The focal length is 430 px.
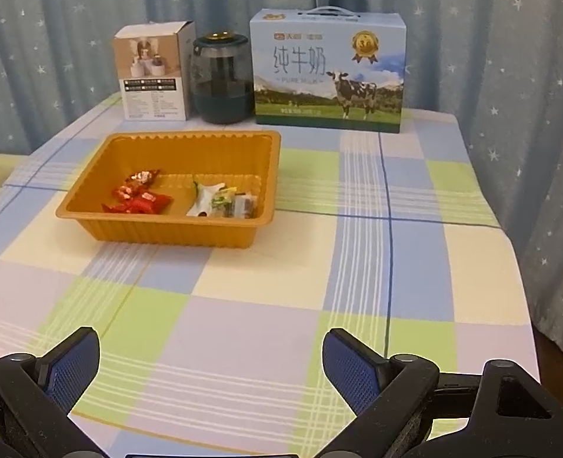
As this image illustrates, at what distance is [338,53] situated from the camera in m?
0.733

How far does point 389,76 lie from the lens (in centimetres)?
74.2

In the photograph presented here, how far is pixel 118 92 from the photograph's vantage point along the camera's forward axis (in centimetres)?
101.3

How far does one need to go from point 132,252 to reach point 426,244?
0.384 meters

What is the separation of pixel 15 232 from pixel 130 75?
403 millimetres

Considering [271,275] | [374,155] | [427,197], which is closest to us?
[271,275]

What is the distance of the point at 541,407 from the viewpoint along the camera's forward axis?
70 millimetres

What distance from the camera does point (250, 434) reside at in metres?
0.357

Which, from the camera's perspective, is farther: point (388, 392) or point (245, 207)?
point (245, 207)

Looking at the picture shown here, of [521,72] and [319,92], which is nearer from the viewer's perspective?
[319,92]

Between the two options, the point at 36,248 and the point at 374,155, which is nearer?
the point at 36,248

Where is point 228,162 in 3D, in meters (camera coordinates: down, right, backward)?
(-0.102, -0.080, -0.668)

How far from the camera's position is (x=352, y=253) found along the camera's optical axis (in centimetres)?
54.6

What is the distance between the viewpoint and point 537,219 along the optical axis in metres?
1.166

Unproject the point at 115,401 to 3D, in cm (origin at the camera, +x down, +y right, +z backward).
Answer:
(16.6, -15.4, -37.6)

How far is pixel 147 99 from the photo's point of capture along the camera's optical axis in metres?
0.835

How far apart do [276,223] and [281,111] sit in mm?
307

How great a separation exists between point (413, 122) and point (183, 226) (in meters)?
0.551

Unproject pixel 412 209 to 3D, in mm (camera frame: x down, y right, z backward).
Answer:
(-27, 190, -616)

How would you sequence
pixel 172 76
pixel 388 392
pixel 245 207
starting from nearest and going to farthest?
pixel 388 392 → pixel 245 207 → pixel 172 76

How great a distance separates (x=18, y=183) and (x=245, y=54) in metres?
0.481

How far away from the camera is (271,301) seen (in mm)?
487

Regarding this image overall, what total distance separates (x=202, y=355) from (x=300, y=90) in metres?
0.539
